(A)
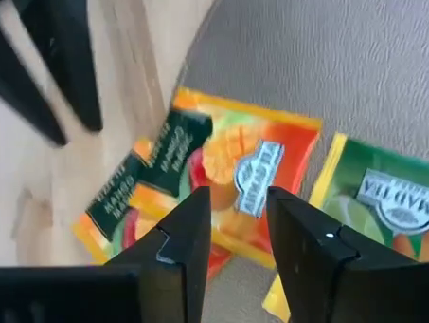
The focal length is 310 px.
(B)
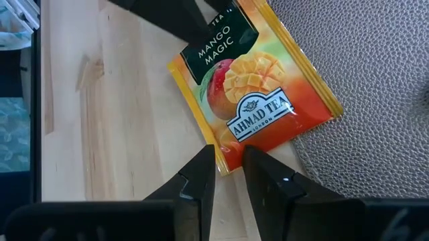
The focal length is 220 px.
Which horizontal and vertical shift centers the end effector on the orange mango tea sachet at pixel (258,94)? Move 10 millimeters right and 32 millimeters up.
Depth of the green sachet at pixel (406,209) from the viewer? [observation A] Maybe 105 millimeters.
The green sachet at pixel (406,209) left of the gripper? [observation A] no
